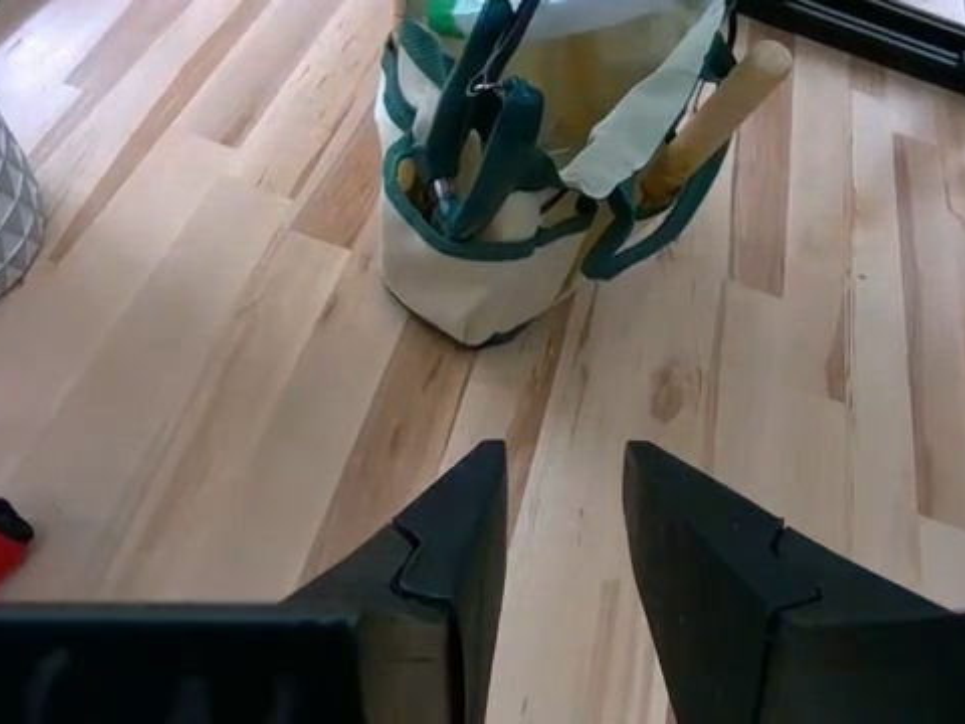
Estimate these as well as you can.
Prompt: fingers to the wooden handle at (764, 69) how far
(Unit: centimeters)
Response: 19.1 centimetres

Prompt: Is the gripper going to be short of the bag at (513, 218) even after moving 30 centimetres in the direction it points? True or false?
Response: false

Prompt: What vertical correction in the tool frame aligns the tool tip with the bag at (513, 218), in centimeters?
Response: up 2.3 centimetres

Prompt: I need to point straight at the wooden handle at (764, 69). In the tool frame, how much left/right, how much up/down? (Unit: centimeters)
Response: right 8.1 centimetres, then up 7.6 centimetres

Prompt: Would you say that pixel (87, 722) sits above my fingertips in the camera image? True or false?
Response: false

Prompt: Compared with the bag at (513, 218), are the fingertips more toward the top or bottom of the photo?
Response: bottom

